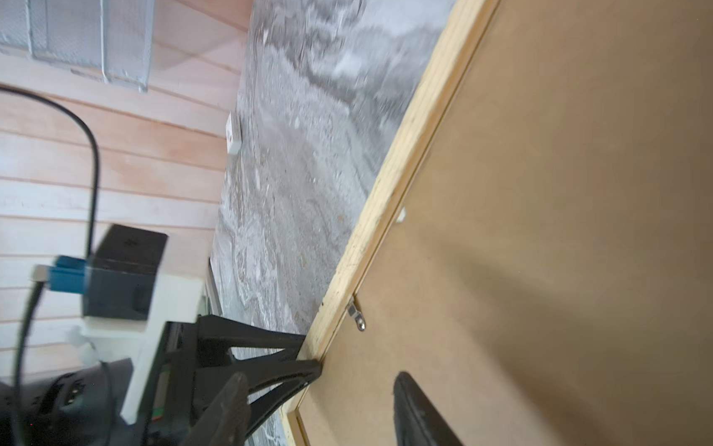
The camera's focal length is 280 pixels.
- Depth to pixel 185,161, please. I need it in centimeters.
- About 52.7 cm
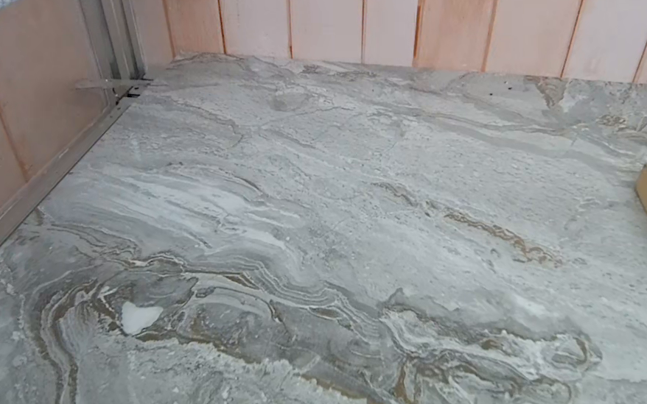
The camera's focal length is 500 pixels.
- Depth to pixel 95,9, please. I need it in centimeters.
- About 45.6 cm
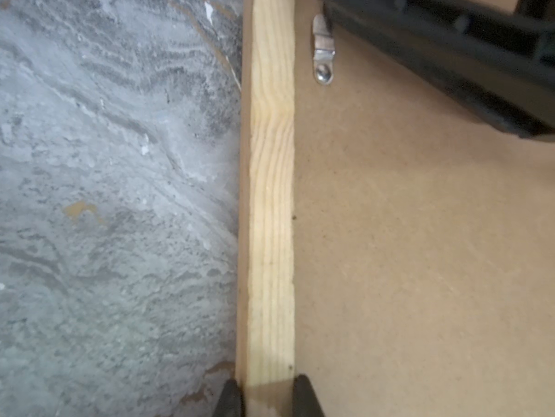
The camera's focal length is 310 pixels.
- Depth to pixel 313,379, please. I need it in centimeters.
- About 10.4 cm
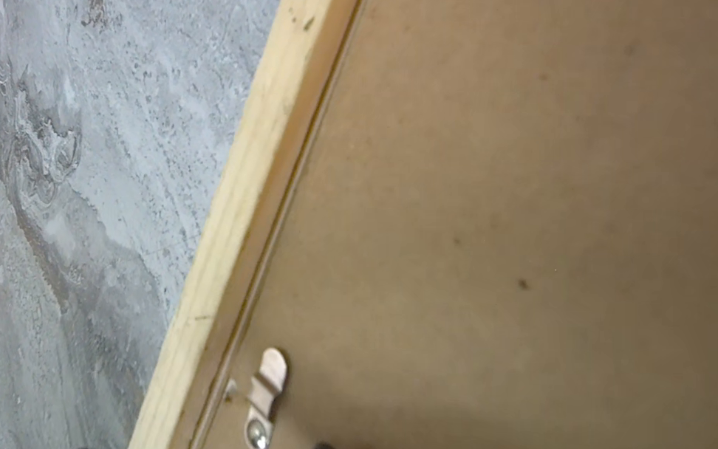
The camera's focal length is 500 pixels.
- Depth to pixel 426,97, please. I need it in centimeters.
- About 9.5 cm
